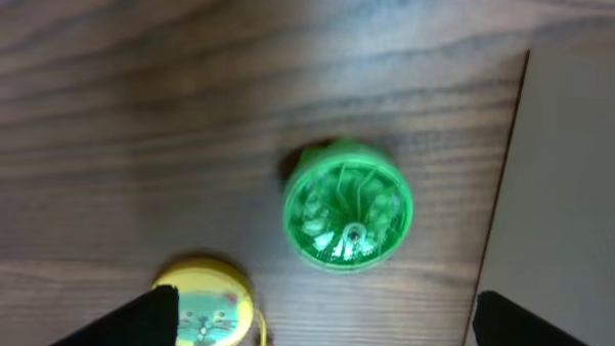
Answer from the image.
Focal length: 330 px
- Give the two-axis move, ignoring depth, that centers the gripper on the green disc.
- Right: 0.3 inches; up: 0.4 inches.
